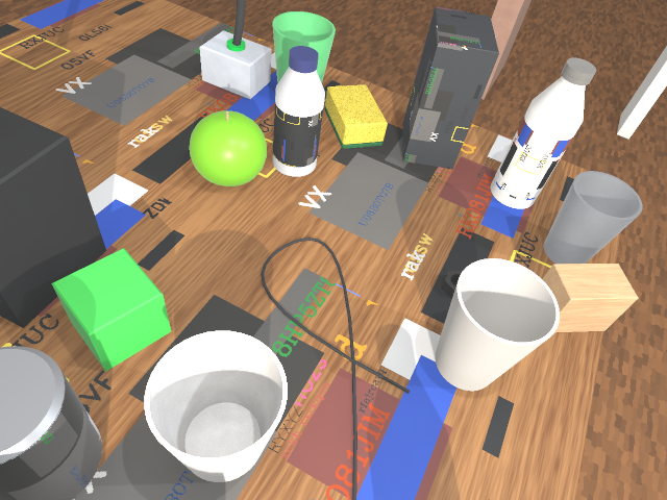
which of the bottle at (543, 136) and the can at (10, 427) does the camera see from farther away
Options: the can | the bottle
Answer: the bottle
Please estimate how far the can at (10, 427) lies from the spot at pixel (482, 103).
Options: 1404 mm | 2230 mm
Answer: 2230 mm
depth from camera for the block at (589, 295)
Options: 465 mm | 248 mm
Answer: 465 mm
